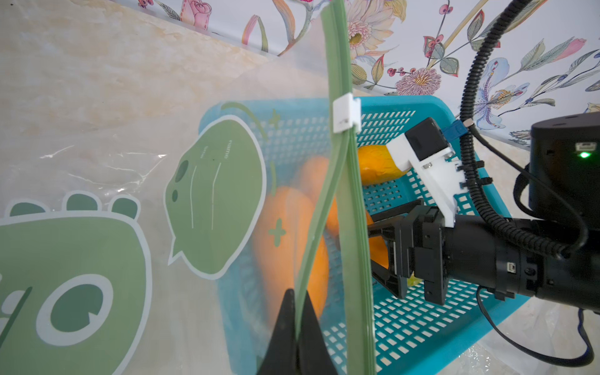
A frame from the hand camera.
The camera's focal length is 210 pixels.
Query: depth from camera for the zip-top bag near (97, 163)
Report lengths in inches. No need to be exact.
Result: 9
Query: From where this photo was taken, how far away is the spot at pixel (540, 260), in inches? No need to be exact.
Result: 6
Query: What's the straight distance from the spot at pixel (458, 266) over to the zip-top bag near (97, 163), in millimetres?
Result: 381
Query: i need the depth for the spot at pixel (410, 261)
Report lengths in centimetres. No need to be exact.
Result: 18
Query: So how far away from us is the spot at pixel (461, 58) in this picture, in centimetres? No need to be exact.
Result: 39
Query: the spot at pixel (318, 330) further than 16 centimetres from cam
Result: No.
